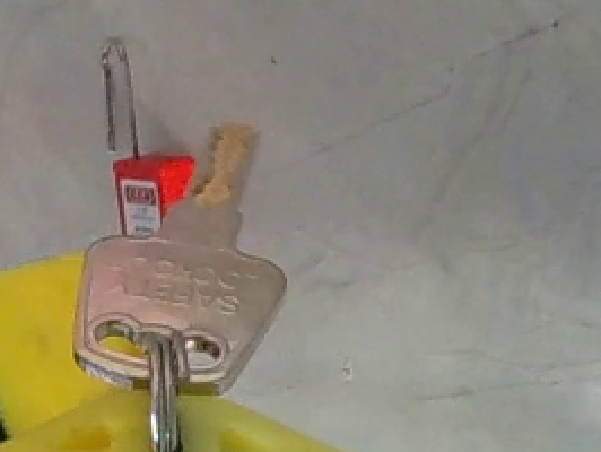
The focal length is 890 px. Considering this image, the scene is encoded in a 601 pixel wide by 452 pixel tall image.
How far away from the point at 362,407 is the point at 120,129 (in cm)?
17.5

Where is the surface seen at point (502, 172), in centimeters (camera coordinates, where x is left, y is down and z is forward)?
(-6.4, -1.8, 30.1)

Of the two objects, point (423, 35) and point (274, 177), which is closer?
point (423, 35)

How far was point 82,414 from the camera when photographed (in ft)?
0.279

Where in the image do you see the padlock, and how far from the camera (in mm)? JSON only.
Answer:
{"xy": [154, 190], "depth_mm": 397}

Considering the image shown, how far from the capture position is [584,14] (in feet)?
0.875

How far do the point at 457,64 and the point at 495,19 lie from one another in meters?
0.021

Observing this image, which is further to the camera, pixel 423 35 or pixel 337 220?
pixel 337 220

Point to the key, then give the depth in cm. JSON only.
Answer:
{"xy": [177, 301], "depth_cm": 10.0}

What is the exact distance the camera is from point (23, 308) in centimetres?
18.1

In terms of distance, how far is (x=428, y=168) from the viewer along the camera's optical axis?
31.9 cm

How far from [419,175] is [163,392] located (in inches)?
9.60

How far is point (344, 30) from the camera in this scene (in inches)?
12.83

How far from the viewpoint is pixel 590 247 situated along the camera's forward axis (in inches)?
11.37

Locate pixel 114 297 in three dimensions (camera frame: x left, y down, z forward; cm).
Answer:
(2.1, 0.8, 10.0)

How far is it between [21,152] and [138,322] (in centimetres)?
44.3

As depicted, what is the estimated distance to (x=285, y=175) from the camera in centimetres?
36.7

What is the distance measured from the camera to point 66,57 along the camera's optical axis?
45.3cm
